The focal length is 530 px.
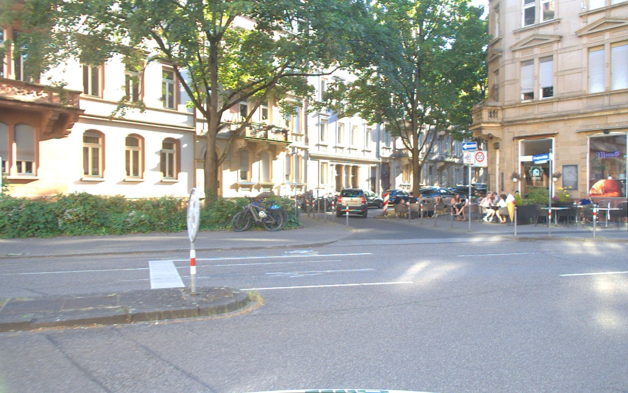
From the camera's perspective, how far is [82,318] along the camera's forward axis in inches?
230

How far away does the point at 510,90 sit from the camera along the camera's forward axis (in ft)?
91.0

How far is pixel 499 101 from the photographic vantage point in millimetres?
28172

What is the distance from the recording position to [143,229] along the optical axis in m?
17.7

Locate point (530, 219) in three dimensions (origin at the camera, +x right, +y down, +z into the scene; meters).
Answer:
(9.18, 1.09, 22.96)

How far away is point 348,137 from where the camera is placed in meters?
46.9

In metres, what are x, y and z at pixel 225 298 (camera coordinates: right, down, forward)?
(-1.21, 1.29, 6.79)

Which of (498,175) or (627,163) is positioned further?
(498,175)

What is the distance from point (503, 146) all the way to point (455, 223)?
708cm

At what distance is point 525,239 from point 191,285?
13459mm

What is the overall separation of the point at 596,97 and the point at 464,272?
18.4 meters

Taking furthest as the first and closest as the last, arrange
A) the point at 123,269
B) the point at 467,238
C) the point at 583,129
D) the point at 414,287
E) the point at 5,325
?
1. the point at 583,129
2. the point at 467,238
3. the point at 123,269
4. the point at 414,287
5. the point at 5,325

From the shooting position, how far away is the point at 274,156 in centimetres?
3806

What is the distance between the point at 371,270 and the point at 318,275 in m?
1.18

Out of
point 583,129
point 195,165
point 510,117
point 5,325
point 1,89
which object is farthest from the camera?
point 195,165

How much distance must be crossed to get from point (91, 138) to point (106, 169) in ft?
5.56

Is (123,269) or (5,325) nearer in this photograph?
(5,325)

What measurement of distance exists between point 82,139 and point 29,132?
2.53 meters

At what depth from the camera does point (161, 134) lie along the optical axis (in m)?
29.7

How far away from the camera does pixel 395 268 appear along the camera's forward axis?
10.5 meters

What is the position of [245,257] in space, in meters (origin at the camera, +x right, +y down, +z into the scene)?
(-1.76, 1.47, 12.64)

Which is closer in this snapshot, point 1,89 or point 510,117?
point 1,89

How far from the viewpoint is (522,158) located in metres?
27.2
